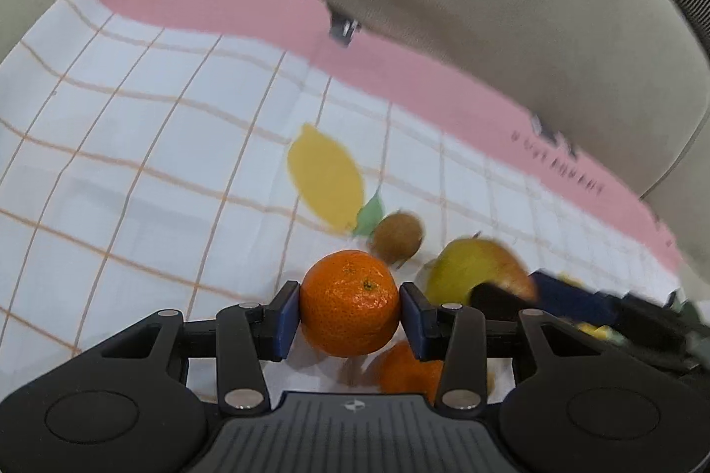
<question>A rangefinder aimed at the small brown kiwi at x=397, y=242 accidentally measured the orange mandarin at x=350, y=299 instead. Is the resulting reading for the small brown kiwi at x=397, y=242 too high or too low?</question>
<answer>too low</answer>
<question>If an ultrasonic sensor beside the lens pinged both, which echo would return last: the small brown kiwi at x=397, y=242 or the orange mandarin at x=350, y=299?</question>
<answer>the small brown kiwi</answer>
